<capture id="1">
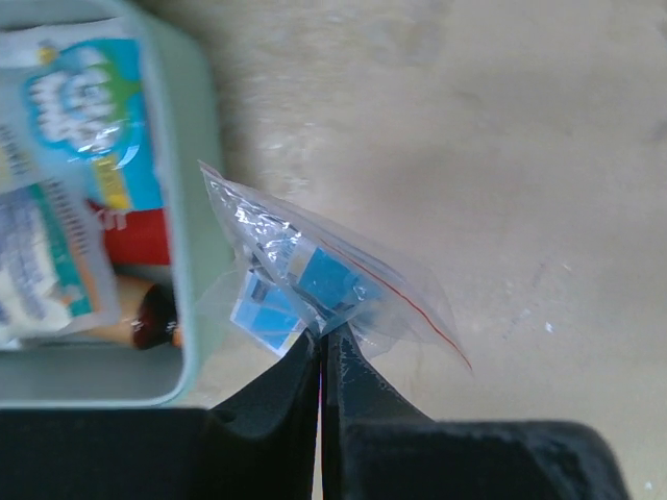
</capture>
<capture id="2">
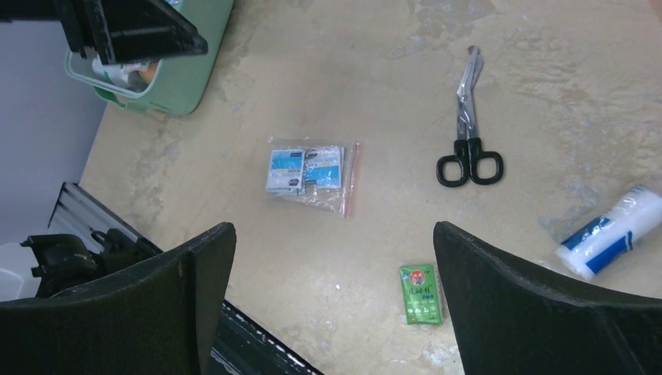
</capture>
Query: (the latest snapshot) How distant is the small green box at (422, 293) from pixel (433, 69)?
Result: 23.7 cm.
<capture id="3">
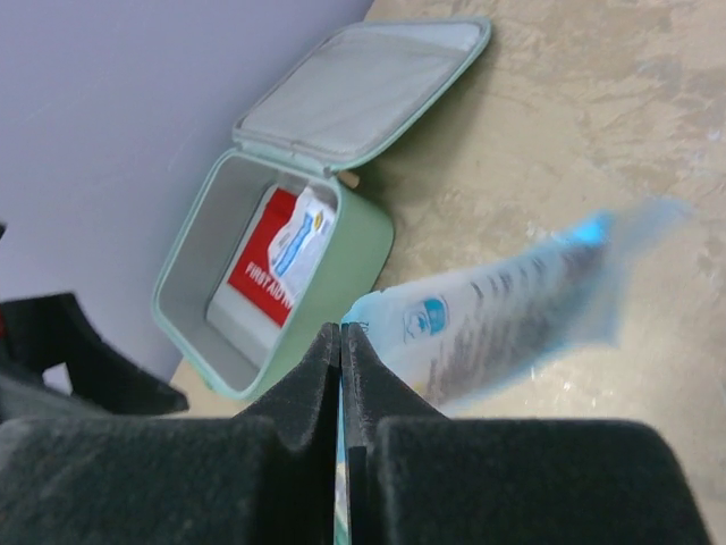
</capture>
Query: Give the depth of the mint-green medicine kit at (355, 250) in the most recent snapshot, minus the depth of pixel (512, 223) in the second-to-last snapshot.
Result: 13.2 cm.
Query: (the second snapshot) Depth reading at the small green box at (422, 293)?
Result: 32.8 cm.
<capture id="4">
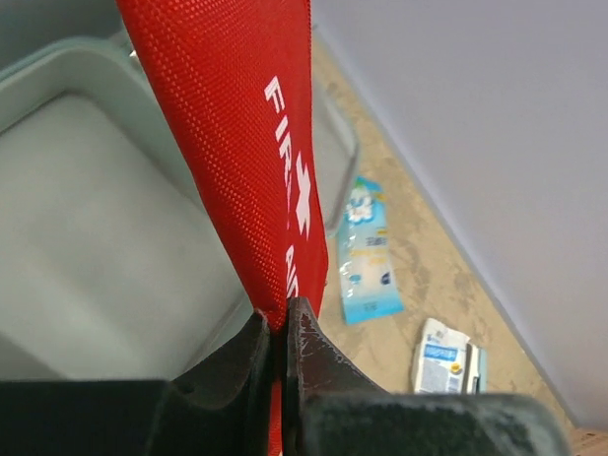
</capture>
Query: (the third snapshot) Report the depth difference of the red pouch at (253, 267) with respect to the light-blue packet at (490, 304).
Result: 38.5 cm.
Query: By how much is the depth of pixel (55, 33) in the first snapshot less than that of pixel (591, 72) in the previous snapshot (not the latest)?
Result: 16.2 cm.
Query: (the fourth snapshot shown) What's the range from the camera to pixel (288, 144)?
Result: 12.3 cm.
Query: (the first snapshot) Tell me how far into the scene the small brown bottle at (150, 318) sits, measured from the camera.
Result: 28.3 cm.
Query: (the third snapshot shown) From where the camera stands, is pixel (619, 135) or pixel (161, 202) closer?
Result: Pixel (619, 135).
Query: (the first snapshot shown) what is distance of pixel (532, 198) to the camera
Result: 29.3 cm.
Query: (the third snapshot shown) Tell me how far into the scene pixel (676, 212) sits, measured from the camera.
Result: 33.8 cm.
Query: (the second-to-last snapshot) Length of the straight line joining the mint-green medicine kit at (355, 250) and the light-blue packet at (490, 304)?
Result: 26.4 cm.
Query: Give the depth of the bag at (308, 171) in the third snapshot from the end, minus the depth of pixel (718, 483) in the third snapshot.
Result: 13.2 cm.
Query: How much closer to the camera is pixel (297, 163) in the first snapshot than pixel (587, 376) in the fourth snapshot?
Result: 40.7 cm.
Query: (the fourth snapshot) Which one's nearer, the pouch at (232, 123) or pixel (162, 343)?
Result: The pouch at (232, 123).
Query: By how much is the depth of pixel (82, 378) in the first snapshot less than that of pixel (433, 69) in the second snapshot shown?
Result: 8.0 cm.
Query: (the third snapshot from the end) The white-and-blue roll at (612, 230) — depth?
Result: 26.0 cm.
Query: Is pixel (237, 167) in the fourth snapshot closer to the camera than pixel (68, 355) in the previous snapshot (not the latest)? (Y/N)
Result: Y.
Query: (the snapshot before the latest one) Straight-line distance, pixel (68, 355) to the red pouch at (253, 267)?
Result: 27.3 cm.
